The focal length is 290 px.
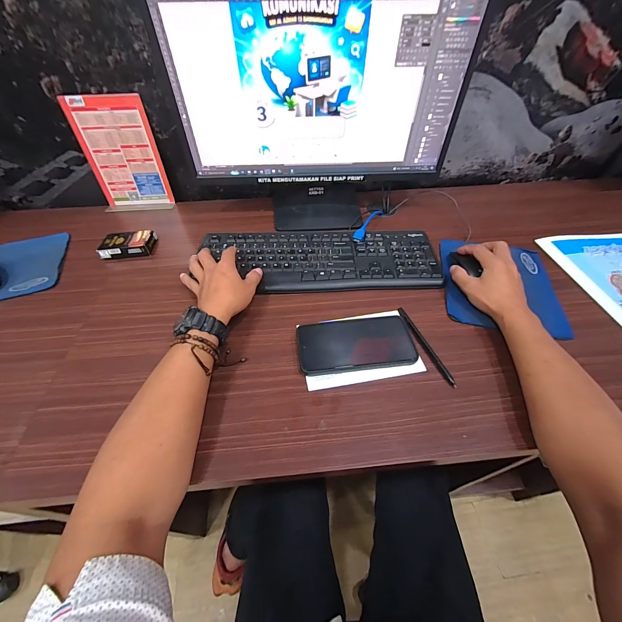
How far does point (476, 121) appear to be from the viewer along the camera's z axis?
63.6 cm

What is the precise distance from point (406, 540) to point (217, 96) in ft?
2.614

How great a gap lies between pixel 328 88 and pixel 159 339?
0.490m

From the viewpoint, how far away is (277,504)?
19.53 inches

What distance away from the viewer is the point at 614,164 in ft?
2.388

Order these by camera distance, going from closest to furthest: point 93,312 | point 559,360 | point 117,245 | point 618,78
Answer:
1. point 559,360
2. point 93,312
3. point 117,245
4. point 618,78

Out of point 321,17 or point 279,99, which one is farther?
point 279,99

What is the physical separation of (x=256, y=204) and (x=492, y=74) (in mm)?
556

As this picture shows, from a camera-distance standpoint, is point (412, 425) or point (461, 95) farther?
point (461, 95)

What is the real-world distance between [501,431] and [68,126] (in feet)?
2.994

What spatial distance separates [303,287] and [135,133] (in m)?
0.492

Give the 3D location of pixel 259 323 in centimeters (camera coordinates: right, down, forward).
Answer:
(-8.1, 1.8, 44.9)

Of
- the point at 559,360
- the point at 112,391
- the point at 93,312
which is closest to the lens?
the point at 559,360

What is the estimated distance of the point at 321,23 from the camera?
1.351 ft

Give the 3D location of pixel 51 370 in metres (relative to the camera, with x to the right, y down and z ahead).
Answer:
(-0.360, 0.082, 0.394)

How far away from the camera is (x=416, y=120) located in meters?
0.511

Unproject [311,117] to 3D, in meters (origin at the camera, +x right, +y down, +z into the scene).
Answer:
(0.001, -0.342, 0.498)

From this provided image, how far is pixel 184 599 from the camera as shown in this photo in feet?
2.609

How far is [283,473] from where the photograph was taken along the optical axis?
31.6cm

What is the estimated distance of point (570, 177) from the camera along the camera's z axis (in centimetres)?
75.8

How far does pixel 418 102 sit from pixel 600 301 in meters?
0.450

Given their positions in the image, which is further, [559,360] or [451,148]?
[451,148]

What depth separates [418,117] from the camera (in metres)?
0.507
